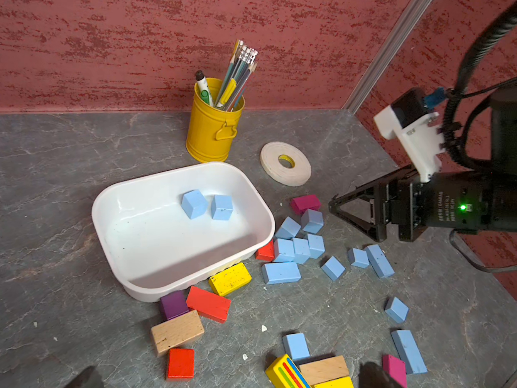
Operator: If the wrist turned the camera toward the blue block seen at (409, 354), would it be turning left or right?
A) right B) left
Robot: A)
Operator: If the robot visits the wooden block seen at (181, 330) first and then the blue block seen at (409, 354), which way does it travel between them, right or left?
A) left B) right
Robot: B)
